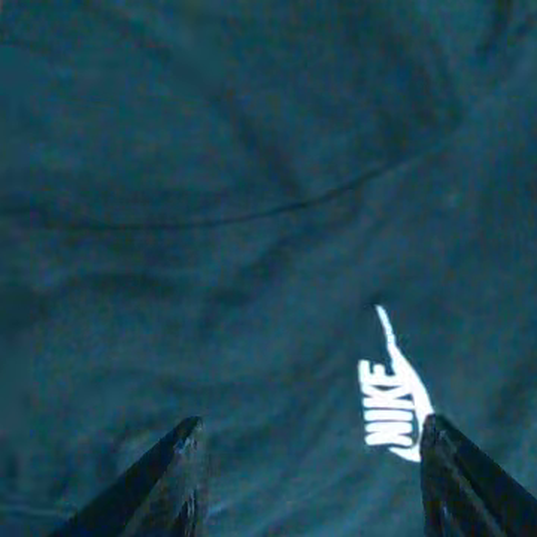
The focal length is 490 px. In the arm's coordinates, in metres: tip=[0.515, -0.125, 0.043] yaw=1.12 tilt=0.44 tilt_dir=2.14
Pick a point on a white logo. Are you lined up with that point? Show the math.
White logo: pixel (394, 403)
Going straight down, the gripper lands at: (275, 368)
Offset right in the image: about 0.037 m
Offset up in the image: about -0.012 m
Image right, in the arm's axes = (cos(yaw), sin(yaw)) = (cos(1.12), sin(1.12)) = (0.436, 0.900)
Image up, in the arm's axes = (-sin(yaw), cos(yaw)) = (-0.900, 0.436)
Move = offset right * image right + offset up * image up = 0.037 * (0.436, 0.900) + (-0.012) * (-0.900, 0.436) = (0.027, 0.028) m
Target = tip + move = (0.515, -0.125) + (0.027, 0.028) = (0.542, -0.097) m
Distance to move = sqrt(0.027^2 + 0.028^2) = 0.039 m
Lined up (within 0.02 m)? 0.039 >= 0.02, so no
